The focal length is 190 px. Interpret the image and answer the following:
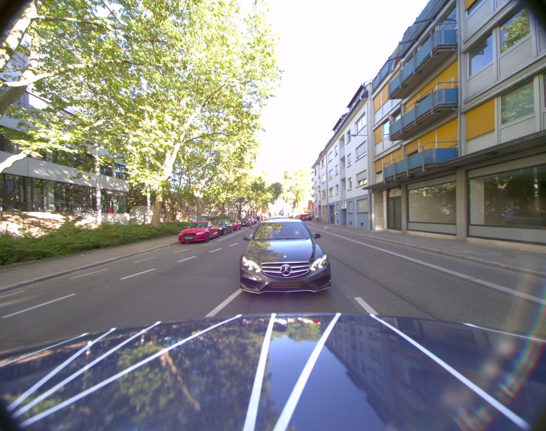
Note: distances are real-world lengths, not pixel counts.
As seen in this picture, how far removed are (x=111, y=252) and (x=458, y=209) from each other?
1726 centimetres

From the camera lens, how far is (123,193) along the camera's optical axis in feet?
88.6

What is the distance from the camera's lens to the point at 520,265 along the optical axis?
18.6 feet

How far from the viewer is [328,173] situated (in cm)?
3213

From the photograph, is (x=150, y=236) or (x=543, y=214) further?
(x=543, y=214)

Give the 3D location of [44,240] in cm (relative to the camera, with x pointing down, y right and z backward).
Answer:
(102, -1013, -847)

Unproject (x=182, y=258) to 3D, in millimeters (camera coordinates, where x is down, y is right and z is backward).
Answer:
(1768, -3926, -8244)

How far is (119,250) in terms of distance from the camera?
1031 centimetres

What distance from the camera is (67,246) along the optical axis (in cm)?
826

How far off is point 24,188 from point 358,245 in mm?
27781

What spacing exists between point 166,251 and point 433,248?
519 inches

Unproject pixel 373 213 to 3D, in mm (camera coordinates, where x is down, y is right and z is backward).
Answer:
(-412, 8888, -17150)

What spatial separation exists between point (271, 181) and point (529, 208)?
44.2 m

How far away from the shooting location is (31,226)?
12.4m

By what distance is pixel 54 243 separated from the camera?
27.0 ft

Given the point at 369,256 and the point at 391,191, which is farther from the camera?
the point at 391,191

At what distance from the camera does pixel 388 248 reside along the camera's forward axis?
9.65m

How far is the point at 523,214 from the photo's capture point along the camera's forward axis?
41.6ft

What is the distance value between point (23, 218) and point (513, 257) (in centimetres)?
2567

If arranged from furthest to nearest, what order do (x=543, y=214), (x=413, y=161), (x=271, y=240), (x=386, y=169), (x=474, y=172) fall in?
(x=543, y=214) > (x=386, y=169) > (x=413, y=161) > (x=474, y=172) > (x=271, y=240)

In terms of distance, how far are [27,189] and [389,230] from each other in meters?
30.8

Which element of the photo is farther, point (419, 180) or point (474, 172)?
point (419, 180)

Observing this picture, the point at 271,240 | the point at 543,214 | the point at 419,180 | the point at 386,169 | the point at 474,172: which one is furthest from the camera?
the point at 543,214
